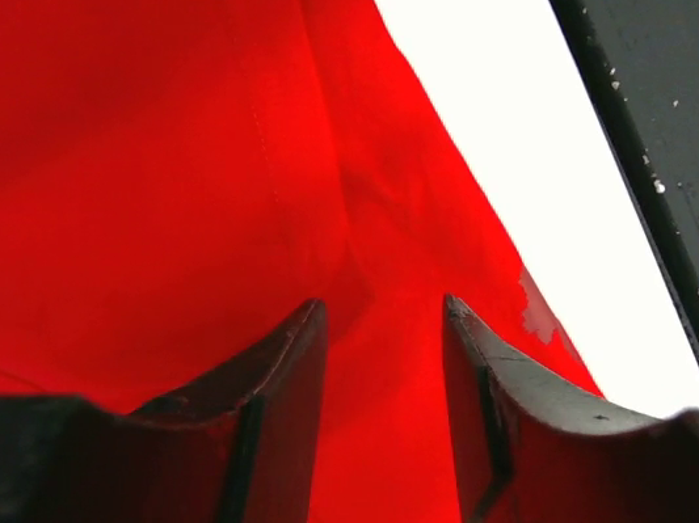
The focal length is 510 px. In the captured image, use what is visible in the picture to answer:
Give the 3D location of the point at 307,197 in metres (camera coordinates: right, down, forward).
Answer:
(-0.014, -0.022, 0.176)

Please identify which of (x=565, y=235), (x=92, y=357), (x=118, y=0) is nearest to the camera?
(x=118, y=0)

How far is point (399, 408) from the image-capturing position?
7.74 inches

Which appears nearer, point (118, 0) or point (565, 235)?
point (118, 0)

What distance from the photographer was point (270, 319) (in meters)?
0.18

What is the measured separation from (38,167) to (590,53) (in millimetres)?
194

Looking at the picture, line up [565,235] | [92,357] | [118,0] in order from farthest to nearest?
[565,235], [92,357], [118,0]

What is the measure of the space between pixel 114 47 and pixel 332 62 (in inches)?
2.61

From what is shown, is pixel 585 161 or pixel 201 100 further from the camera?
pixel 585 161

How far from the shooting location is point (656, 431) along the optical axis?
0.04 m

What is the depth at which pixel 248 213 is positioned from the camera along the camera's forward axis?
175mm

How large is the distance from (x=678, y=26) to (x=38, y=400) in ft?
0.75

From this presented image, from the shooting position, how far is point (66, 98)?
0.16m

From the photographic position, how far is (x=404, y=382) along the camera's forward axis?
0.19 m

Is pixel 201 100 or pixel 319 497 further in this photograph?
pixel 319 497

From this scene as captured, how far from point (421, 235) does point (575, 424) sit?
126 mm

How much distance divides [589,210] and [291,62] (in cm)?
12.6

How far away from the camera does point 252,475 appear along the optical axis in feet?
0.23

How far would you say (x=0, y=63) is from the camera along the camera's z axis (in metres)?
0.15

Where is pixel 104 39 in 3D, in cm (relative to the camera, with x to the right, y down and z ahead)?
(-7.3, -6.6, 15.4)

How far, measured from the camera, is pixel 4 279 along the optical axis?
16.9 cm

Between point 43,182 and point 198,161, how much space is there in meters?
0.05

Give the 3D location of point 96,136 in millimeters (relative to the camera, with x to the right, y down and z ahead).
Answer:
(-79, -39, 163)
